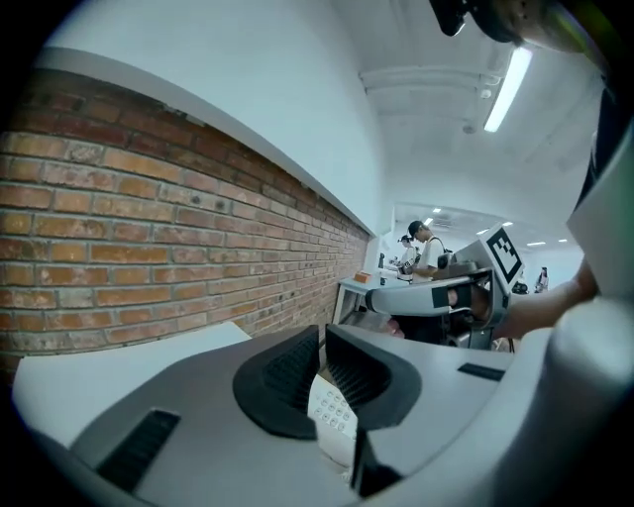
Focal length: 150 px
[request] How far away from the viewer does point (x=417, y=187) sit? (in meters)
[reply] Maybe 2.259 meters.
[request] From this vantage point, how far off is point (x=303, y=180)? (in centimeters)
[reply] 71.0 centimeters.
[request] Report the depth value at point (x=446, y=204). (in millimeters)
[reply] 2025 millimeters from the camera.
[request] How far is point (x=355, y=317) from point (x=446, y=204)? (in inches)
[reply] Around 97.1 inches.
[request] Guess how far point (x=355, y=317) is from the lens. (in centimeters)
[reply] That's 232.1 centimeters.
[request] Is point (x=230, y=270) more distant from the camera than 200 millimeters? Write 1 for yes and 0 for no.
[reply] 1
